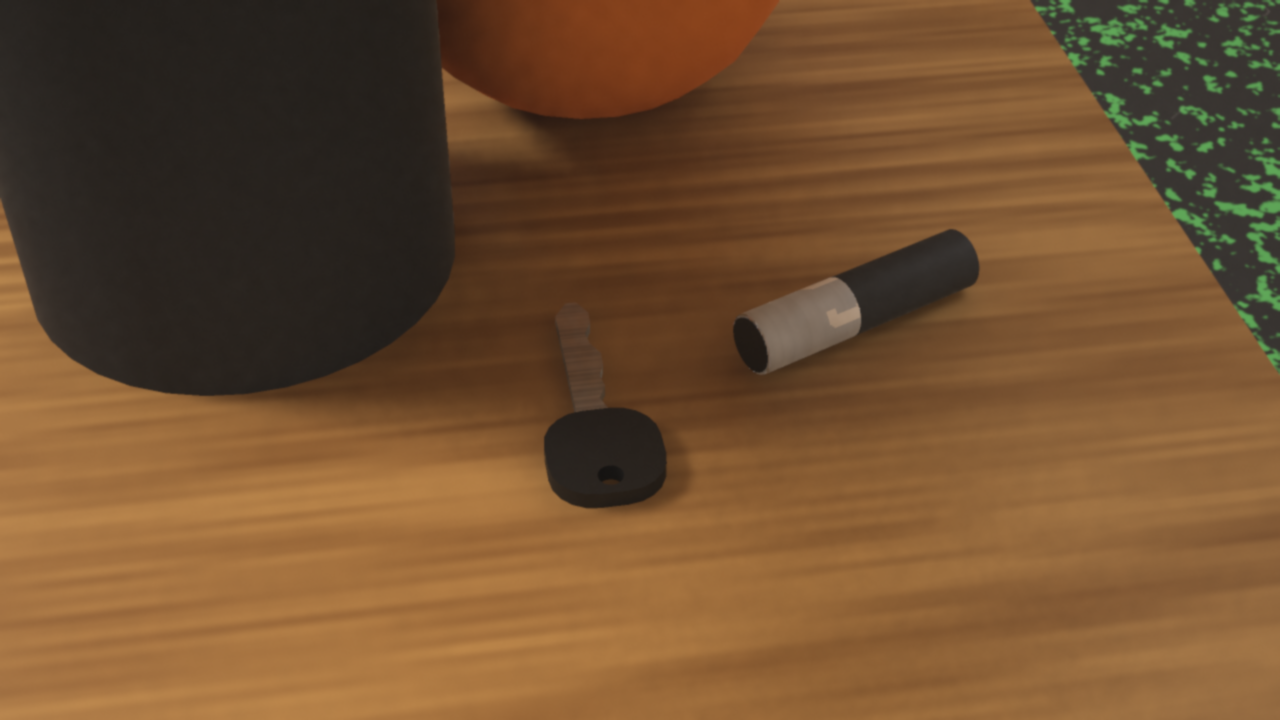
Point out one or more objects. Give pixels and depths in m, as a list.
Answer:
- key (598, 432): 0.252 m

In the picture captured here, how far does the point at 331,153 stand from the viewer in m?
0.241

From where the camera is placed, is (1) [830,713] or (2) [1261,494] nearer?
(1) [830,713]

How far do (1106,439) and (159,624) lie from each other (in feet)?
0.473

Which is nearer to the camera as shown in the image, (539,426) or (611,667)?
(611,667)

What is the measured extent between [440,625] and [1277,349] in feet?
1.265

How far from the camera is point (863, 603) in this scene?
232 millimetres

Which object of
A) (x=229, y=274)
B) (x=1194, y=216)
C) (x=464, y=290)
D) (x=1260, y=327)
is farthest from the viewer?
(x=1194, y=216)

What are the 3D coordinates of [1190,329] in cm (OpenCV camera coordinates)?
(9.3, -0.5, 27.7)

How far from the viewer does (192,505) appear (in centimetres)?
24.4

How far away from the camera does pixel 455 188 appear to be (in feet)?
1.000

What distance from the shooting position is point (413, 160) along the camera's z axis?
0.258 m

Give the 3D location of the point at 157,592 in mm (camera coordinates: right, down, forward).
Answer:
(-68, 33, 232)

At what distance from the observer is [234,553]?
23.7 centimetres

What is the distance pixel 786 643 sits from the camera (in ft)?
0.742

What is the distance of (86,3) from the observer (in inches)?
8.49

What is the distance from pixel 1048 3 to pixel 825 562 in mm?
515

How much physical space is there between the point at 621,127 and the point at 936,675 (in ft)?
0.455
